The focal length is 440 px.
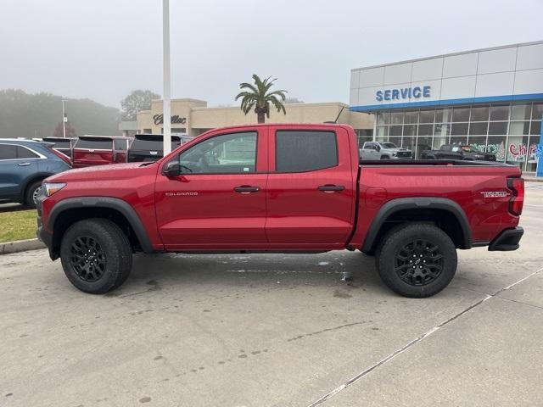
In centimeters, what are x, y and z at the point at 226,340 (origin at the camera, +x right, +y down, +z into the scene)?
(-37, 113, 367)

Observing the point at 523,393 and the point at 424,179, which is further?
the point at 424,179

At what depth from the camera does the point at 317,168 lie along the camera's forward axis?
461 cm

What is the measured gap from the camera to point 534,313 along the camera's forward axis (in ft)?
14.1

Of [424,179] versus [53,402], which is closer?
[53,402]

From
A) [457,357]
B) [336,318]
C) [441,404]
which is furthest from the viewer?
[336,318]

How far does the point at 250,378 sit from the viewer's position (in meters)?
3.09

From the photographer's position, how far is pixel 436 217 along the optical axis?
15.6ft

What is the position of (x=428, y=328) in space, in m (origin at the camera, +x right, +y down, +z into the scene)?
(1.39, 1.10, 3.91)

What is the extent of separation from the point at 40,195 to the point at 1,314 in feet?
4.34

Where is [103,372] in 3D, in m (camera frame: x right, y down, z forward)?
(-1.20, 1.21, 3.17)

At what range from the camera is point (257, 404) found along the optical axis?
9.15ft

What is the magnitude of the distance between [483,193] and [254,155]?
237cm

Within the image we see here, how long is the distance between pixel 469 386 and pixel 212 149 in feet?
10.4

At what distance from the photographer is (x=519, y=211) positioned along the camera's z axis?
15.1ft

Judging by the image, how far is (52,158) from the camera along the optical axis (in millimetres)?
9875

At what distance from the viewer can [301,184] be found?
454cm

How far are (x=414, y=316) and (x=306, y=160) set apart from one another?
1.87 metres

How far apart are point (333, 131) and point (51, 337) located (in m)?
3.30

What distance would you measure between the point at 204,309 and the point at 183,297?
452mm

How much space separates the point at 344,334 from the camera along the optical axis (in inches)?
149

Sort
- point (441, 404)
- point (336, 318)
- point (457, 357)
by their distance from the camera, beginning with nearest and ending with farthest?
point (441, 404) < point (457, 357) < point (336, 318)
